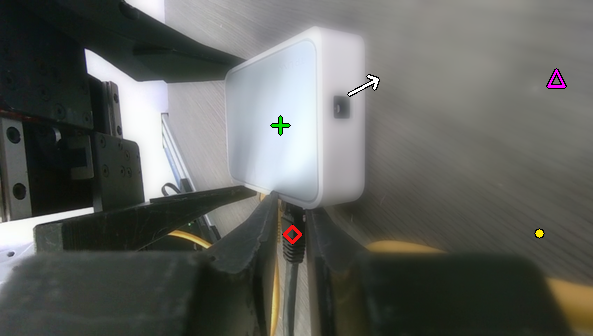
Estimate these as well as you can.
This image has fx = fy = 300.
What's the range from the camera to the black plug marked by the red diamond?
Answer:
142 mm
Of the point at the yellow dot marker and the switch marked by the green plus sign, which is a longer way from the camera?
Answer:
the switch marked by the green plus sign
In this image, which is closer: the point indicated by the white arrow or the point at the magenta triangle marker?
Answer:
the point at the magenta triangle marker
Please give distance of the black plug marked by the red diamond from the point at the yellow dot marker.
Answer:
93 mm
